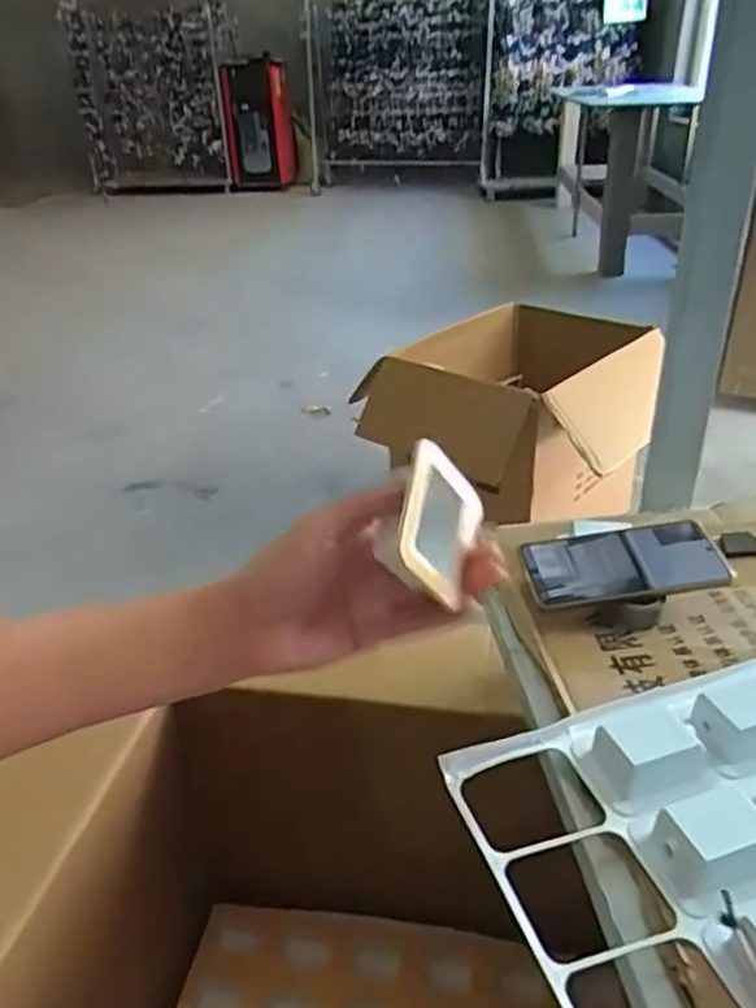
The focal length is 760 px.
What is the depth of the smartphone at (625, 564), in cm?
64.8
